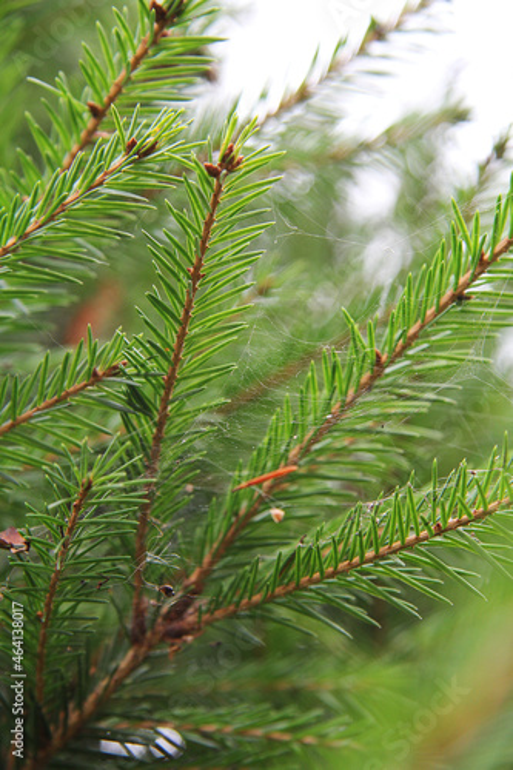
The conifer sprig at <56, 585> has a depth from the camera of 0.212 meters.
